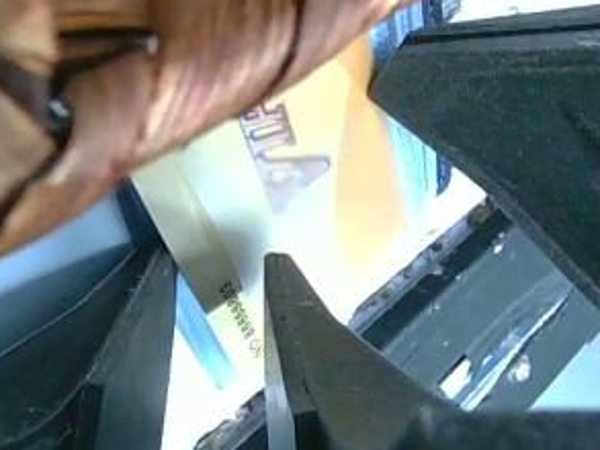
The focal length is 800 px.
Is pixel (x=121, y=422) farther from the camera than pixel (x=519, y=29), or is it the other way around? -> pixel (x=519, y=29)
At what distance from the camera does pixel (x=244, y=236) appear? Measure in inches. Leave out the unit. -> 6.1
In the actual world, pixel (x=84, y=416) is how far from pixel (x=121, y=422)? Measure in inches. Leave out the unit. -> 0.4
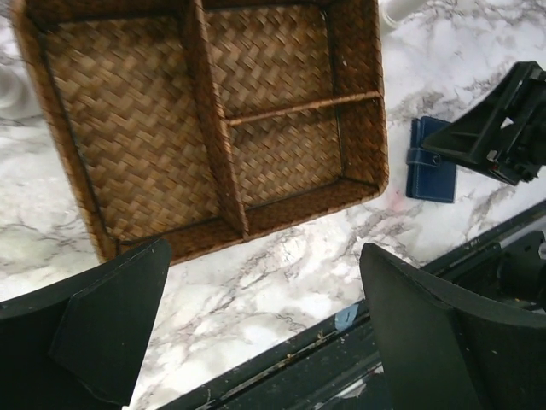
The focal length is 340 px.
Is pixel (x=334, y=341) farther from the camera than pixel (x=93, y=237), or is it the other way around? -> pixel (x=334, y=341)
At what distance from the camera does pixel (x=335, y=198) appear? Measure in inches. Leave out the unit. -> 13.2
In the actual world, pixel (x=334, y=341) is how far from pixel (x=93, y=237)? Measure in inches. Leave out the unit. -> 11.6
